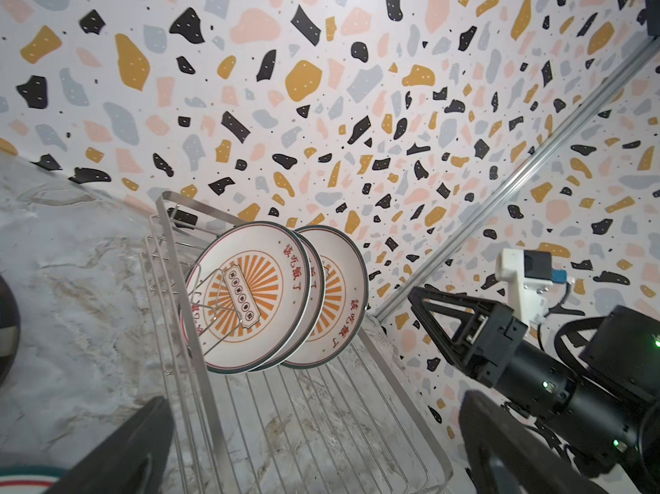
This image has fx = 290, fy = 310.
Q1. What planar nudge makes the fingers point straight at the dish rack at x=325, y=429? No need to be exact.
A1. 2 centimeters to the right and 33 centimeters down.

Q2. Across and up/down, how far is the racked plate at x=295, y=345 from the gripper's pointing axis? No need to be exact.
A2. Go 2 centimeters to the left and 16 centimeters down.

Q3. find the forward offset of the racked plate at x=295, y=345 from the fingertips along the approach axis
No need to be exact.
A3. Still 19 centimeters.

